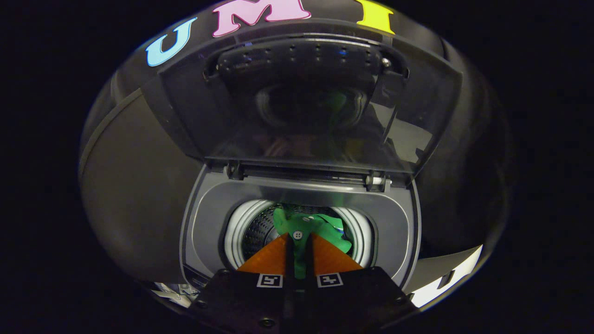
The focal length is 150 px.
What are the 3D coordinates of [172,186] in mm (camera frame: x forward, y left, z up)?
(199, 226, -26)

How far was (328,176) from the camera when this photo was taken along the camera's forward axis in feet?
0.702

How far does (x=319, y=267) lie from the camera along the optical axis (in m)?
0.086

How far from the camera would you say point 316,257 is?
0.331 feet

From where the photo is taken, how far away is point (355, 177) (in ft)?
0.681

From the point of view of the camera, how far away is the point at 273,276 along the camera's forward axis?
6.9 centimetres

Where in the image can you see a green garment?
(324, 227)

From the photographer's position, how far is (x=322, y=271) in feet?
0.265

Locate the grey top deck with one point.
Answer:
(209, 218)

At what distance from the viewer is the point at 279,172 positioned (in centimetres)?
22.2

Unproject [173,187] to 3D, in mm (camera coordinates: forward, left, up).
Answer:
(199, 226, -29)

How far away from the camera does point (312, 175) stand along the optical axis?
217 mm

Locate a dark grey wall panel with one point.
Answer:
[134,195]

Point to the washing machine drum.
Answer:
[253,227]
